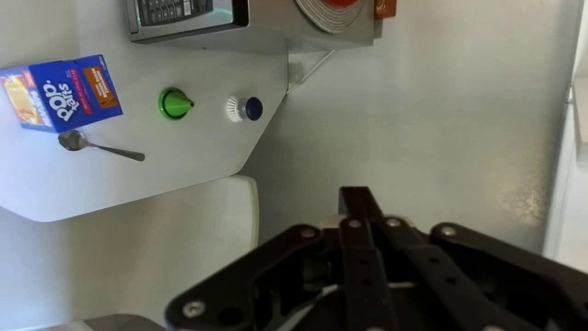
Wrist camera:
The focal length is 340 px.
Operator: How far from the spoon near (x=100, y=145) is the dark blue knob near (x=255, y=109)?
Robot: approx. 35.8 centimeters
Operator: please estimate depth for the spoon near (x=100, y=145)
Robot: approx. 63.3 centimeters
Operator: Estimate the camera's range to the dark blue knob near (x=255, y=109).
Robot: approx. 85.2 centimeters
